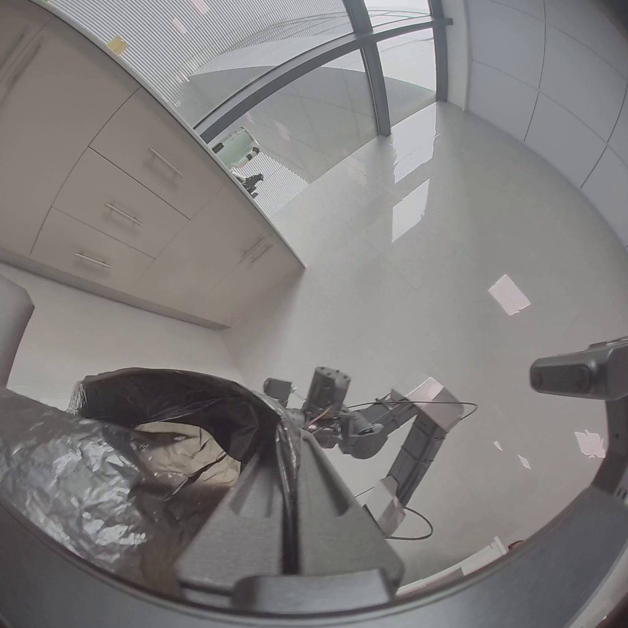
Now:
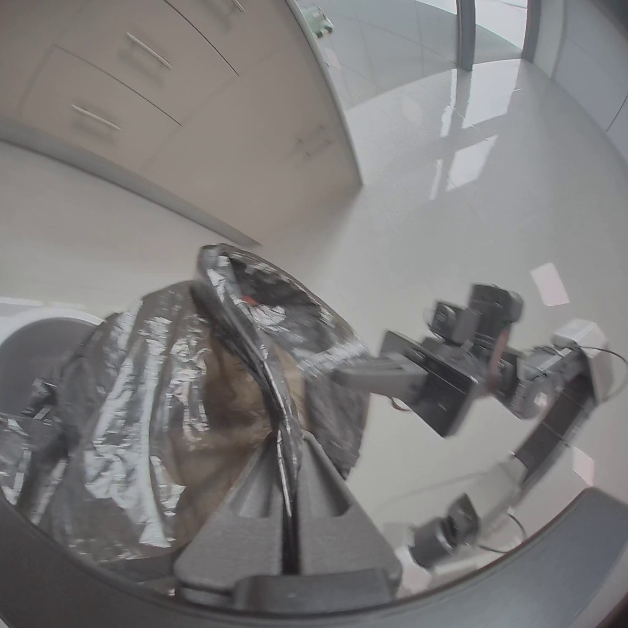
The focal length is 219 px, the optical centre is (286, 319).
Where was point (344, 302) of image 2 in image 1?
[302, 367]
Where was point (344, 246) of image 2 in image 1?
[296, 321]
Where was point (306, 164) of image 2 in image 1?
[253, 265]
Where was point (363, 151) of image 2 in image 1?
[302, 236]
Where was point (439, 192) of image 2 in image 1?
[367, 259]
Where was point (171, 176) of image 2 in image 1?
[152, 292]
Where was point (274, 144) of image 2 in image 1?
[225, 258]
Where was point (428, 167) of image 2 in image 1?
[355, 241]
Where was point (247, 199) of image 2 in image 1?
[212, 298]
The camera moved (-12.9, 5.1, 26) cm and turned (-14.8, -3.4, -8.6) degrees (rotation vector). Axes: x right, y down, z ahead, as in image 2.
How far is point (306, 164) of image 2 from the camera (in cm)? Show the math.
Match in image 1: (253, 265)
Lens distortion: too large to triangulate
Depth by eye ≈ 81.1 cm
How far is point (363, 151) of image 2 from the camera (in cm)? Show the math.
Match in image 1: (302, 236)
Lens distortion: too large to triangulate
Depth by eye ≈ 102.4 cm
